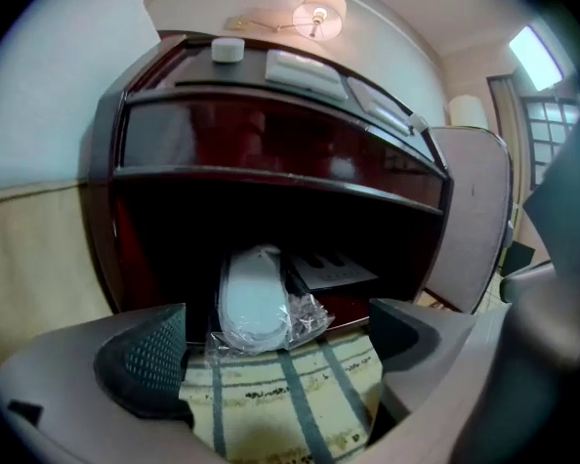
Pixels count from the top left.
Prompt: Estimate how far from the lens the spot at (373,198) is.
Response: The z-distance from the camera to the spot at (373,198) is 14.3 cm.

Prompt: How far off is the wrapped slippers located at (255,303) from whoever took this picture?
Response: From where the picture was taken, the wrapped slippers located at (255,303) are about 15.9 cm away.

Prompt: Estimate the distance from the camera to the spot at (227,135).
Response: The spot at (227,135) has a depth from the camera of 9.1 cm.

